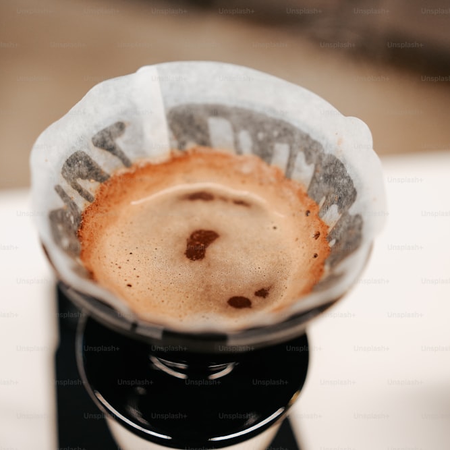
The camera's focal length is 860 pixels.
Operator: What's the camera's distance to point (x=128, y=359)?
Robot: From where the picture was taken, point (x=128, y=359) is about 31.4cm away.
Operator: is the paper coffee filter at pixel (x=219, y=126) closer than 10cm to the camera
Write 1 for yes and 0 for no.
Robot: 0
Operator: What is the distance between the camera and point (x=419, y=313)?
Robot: From the viewpoint of this photo, point (x=419, y=313) is 36.8cm away.
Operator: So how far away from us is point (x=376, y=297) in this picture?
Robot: The estimated depth of point (x=376, y=297) from the camera is 37.3cm.
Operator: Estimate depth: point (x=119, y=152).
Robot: The z-distance from the camera to point (x=119, y=152) is 30.7cm.
